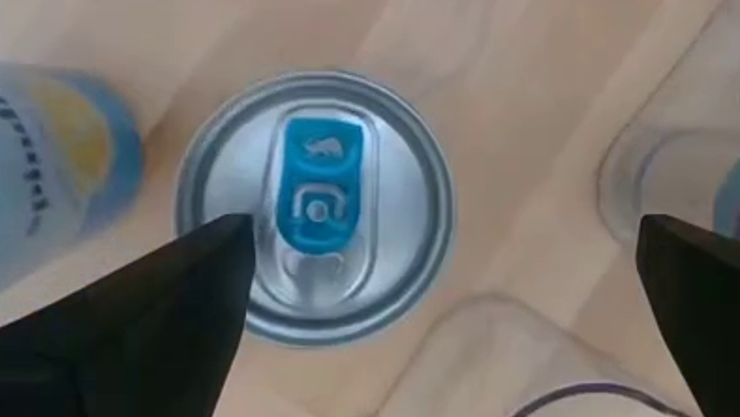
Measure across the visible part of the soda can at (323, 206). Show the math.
Physical span ~ 5.0 cm
Edges: (241, 94), (401, 314)
Apparent span = sqrt((401 - 241)**2 + (314 - 94)**2) = 272 px
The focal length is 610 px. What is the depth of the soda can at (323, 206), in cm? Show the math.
Distance = focal length * physical span / apparent span = 610 * 5.0 / 272 = 11.2 cm
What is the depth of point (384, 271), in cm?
11.3
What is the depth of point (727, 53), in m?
0.266
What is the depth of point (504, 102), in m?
0.253
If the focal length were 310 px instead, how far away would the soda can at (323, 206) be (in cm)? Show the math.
Distance = focal length * physical span / apparent span = 310 * 5.0 / 272 = 5.7 cm
